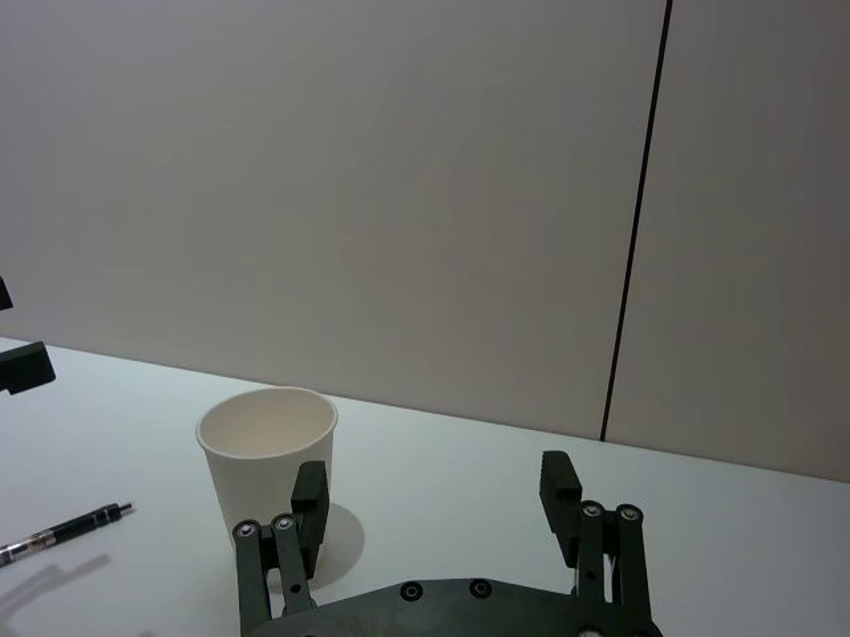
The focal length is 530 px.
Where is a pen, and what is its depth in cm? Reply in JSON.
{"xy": [60, 534], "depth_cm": 38.9}
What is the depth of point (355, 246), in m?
0.55
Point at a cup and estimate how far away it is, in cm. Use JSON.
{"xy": [267, 459], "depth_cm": 30.7}
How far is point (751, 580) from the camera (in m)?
0.38
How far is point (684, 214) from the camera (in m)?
0.45
